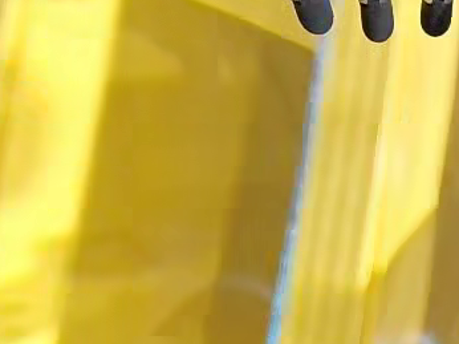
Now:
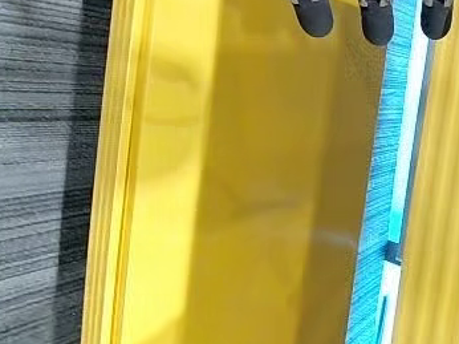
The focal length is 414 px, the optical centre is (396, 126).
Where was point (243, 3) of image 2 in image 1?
[146, 28]
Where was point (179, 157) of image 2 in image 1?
[52, 196]
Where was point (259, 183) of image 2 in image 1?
[154, 226]
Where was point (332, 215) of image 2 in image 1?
[244, 260]
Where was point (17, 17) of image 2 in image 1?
out of view
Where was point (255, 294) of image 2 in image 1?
out of view
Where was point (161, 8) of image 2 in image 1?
[41, 28]
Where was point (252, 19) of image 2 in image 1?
[157, 45]
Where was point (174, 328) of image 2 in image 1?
out of view
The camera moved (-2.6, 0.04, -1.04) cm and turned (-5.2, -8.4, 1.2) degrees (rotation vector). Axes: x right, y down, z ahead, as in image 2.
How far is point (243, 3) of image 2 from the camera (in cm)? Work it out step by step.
Match in image 1: (146, 28)
Lens distortion: small
With the camera's turn undone = (146, 28) rotated by (5.2, 8.4, -1.2) degrees = (216, 1)
Shift in x = 216 − 243 = -27 px
Pixels from centre = 216 − 396 = -180 px
Depth = (focal length × move right − pixels from centre × move ahead) / shift = (414 × (-2.6) − (-180) × (-1.04)) / (-27) = (-1076.4 − 187.2) / (-27) = -1263.6 / (-27) = 46.8 cm
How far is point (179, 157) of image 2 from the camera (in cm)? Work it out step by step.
Match in image 1: (52, 196)
Lens distortion: small
With the camera's turn undone = (52, 196) rotated by (5.2, 8.4, -1.2) degrees = (148, 159)
Shift in x = 148 − 179 = -31 px
Pixels from centre = 148 − 396 = -248 px
Depth = (focal length × move right − pixels from centre × move ahead) / shift = (414 × (-2.6) − (-248) × (-1.04)) / (-31) = (-1076.4 − 257.92) / (-31) = -1334.32 / (-31) = 43.0 cm
